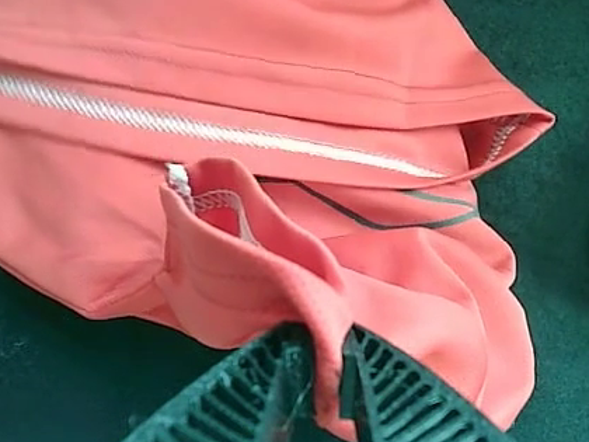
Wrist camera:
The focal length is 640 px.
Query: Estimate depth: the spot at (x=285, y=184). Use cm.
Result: The spot at (x=285, y=184) sits about 22.5 cm away.
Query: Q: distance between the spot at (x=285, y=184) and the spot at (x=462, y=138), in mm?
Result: roughly 73 mm
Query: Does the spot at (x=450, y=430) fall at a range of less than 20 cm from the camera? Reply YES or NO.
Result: YES.
